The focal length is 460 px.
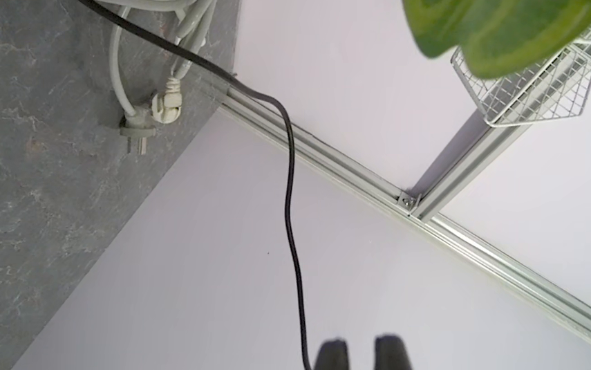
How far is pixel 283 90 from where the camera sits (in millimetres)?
775

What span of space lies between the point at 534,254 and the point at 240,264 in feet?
1.61

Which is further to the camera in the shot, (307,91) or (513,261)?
(513,261)

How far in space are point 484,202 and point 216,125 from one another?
475 millimetres

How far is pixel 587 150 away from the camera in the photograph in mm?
560

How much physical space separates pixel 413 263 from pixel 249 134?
35.8 centimetres

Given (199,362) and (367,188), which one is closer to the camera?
(199,362)

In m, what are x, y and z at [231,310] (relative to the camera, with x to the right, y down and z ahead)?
(-0.088, 0.165, 0.746)

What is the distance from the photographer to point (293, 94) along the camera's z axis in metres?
0.77

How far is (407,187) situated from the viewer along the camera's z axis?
0.82m

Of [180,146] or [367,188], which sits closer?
[180,146]

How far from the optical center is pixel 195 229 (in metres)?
0.78

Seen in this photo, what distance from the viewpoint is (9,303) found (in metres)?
0.50

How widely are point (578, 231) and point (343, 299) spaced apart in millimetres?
375

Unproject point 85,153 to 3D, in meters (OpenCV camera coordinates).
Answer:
(-0.192, -0.032, 0.458)

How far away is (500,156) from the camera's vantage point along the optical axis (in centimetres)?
64.3

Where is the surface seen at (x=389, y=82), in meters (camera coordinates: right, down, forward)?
(0.136, -0.138, 0.642)

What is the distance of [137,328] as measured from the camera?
716mm

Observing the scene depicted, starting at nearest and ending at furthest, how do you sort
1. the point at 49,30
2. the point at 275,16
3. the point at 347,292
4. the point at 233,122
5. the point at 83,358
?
the point at 49,30 < the point at 275,16 < the point at 83,358 < the point at 347,292 < the point at 233,122

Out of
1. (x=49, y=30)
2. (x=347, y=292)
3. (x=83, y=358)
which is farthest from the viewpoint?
(x=347, y=292)

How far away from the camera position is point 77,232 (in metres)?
0.55

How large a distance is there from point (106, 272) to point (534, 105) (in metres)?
0.62

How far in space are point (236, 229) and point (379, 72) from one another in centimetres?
33.4
